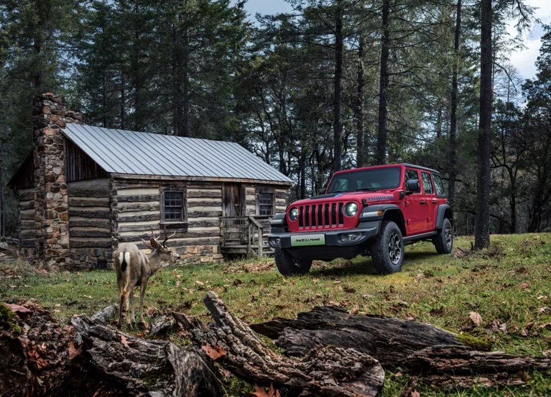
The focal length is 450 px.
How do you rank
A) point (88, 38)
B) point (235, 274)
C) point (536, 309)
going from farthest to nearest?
point (88, 38) > point (235, 274) > point (536, 309)

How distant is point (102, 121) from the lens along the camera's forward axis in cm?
3334

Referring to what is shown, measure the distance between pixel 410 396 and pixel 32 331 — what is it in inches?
118

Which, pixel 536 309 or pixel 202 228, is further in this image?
pixel 202 228

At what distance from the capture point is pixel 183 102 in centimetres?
2902

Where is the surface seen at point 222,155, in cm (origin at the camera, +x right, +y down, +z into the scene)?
(-249, -202, 2122)

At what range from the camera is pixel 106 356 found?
12.5 ft

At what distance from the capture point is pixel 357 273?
33.0 ft

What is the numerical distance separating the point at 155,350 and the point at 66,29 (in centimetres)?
2976

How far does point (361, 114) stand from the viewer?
2452 cm

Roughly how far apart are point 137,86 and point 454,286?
1101 inches

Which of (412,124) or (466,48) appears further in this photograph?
(412,124)

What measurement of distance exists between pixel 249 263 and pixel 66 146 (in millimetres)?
8558

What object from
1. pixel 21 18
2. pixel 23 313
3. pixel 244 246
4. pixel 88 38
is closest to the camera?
pixel 23 313

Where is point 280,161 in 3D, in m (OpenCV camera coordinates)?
(0.40, -2.81, 34.47)

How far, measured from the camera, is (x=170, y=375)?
3.66 metres

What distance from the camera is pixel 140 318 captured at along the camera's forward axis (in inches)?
251

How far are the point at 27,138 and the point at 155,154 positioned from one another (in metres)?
14.5

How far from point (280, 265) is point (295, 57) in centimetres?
1569

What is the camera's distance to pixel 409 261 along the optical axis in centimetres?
1174

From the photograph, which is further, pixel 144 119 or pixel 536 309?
pixel 144 119

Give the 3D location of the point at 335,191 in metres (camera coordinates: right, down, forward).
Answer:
(1.42, -0.17, 10.75)

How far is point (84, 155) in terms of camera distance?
16.5 meters
